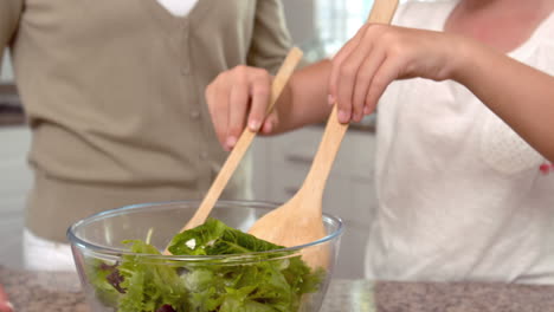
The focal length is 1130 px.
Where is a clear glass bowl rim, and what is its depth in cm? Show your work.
Location: (194, 202)
Opposite edges: (66, 233), (341, 231)
Size in pixels = √((341 - 66)² + (233 - 231)²) = 275 px
Physical size ≈ 24.0 cm
Distance = focal length · physical size / size in pixels = 1130 · 24.0 / 275 = 98.6 cm
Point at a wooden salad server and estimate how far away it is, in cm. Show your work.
Location: (242, 144)
Opposite edges: (168, 253), (298, 50)
Size in pixels = √((298 - 168)² + (253 - 50)²) = 241 px
Physical size ≈ 22.9 cm
Distance = focal length · physical size / size in pixels = 1130 · 22.9 / 241 = 107.4 cm
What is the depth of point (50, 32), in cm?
140.2
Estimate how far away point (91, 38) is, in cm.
139.7
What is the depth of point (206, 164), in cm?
147.1
